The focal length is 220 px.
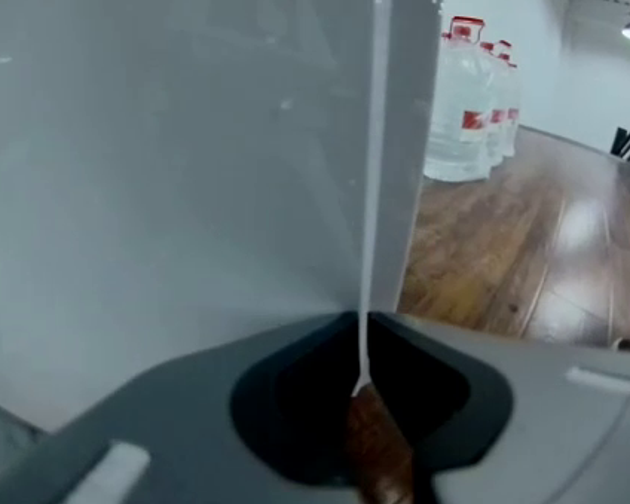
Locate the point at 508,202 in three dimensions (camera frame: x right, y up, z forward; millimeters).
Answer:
(583, 124, 516)

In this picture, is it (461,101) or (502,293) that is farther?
(461,101)

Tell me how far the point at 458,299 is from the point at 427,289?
5.5 cm

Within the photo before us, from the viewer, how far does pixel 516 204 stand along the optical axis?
50.5 centimetres

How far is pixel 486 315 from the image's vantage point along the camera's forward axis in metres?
0.30

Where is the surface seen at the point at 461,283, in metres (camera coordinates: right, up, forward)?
(0.256, -0.065, 0.353)

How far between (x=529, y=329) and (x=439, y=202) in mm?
399

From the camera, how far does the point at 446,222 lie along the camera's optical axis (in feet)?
1.60

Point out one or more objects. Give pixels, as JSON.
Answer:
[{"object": "door panel", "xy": [162, 124]}]

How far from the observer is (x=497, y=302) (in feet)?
1.01

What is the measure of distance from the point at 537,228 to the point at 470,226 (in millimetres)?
206

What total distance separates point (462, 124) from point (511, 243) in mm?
411

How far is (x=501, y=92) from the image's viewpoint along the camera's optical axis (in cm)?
51.7

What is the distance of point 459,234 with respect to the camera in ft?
1.47

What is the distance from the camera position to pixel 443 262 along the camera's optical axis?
39.4cm

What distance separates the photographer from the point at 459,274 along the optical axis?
0.37 metres

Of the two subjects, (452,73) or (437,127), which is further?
(437,127)

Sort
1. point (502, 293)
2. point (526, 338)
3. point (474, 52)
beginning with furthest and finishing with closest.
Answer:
point (474, 52) → point (502, 293) → point (526, 338)
